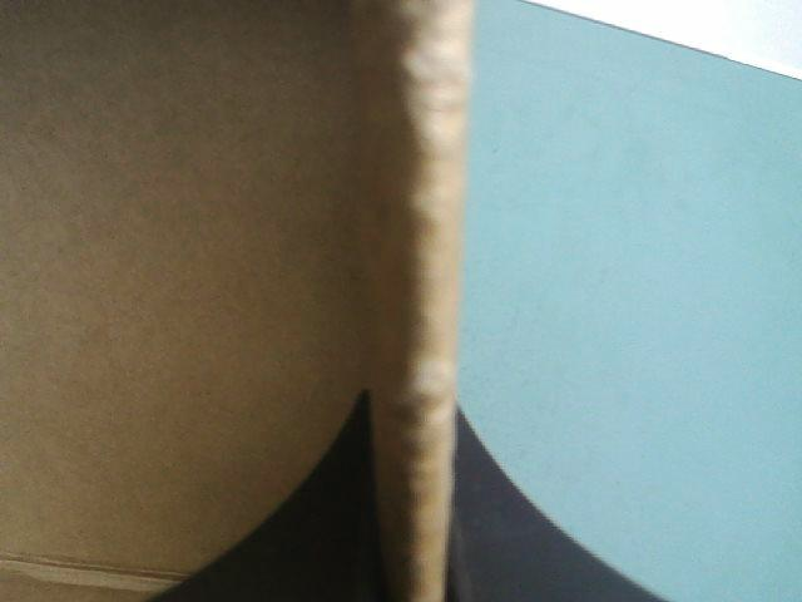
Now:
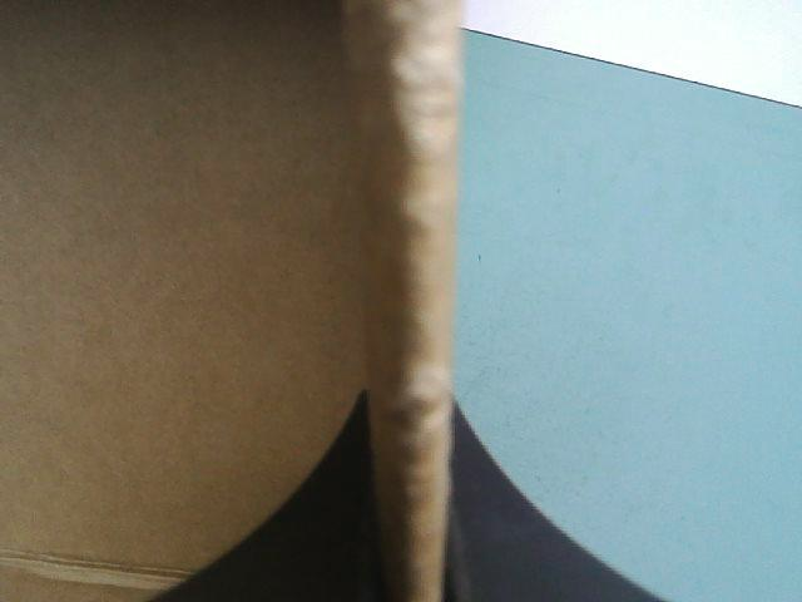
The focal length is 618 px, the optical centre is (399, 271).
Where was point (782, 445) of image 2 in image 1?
[716, 406]
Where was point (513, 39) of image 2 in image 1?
out of view
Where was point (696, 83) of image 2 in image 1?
[630, 33]
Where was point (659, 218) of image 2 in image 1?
[596, 179]
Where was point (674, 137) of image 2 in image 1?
[610, 92]
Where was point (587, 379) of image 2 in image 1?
[529, 351]
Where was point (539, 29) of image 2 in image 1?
out of view
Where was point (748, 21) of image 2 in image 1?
out of view
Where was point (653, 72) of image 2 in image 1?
[587, 20]
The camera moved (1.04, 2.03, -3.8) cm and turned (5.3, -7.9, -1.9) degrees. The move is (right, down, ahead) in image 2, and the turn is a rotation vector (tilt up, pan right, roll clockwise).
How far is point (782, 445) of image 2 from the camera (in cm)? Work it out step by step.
Same point in image 1: (716, 406)
Lens distortion: small
With the camera's turn undone = (716, 406) rotated by (-5.3, 7.9, 1.9) degrees = (837, 496)
Parallax in x = 837 - 782 = 55 px
Pixels from centre = 837 - 399 = 438 px
Depth = (focal length * move right - pixels from centre * move ahead) / parallax = (618 * 1.04 - 438 * (-3.8)) / 55 = (642.72 - (-1664.4)) / 55 = 2307.12 / 55 = 41.9 cm
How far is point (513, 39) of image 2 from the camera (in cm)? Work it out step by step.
Same point in image 1: out of view, so can't triangulate
Depth ~ 56.1 cm
